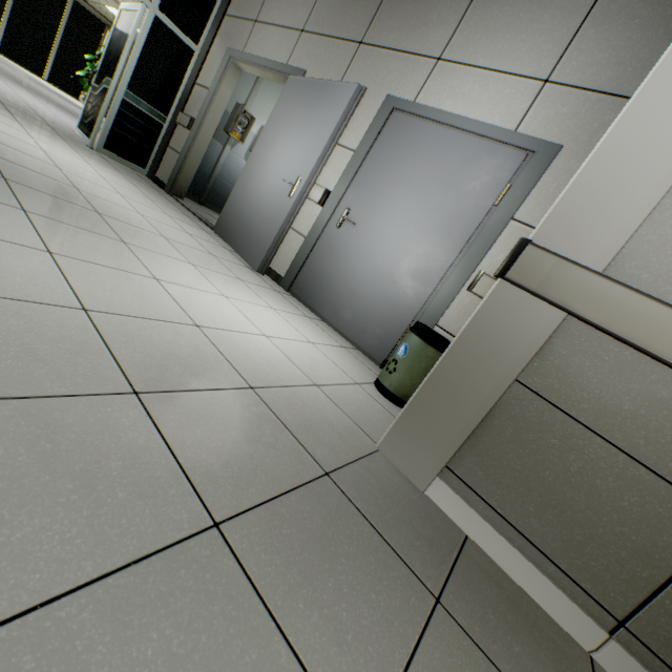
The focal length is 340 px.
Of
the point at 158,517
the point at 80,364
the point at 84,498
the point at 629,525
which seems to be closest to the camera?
the point at 84,498

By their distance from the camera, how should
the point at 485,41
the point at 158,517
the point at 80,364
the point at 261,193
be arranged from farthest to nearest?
the point at 261,193, the point at 485,41, the point at 80,364, the point at 158,517

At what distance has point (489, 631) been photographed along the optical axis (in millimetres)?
1014

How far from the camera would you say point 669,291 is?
1.18 meters

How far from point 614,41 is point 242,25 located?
4.55 meters

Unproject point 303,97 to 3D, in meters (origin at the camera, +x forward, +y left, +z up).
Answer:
(3.64, 0.35, 2.59)

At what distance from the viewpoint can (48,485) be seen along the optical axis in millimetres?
689

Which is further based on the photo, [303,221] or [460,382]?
[303,221]

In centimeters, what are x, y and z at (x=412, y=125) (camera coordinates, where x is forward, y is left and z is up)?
(313, -71, 196)

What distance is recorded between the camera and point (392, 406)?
232 centimetres

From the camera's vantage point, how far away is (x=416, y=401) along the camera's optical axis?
1.58m

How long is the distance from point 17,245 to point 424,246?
2655mm

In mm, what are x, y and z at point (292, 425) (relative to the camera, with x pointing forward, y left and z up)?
(1400, 182, -374)

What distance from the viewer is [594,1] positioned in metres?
2.48

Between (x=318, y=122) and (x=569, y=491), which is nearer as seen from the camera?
(x=569, y=491)

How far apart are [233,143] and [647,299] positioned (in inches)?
260

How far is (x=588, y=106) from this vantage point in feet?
8.00

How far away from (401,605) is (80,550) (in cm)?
79

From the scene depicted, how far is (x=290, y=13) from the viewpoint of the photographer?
13.7 feet

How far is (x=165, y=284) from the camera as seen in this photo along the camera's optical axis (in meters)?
1.97

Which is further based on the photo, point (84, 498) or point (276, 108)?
point (276, 108)

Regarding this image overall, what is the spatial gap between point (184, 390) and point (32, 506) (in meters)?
0.58

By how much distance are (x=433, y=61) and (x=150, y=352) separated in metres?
3.56
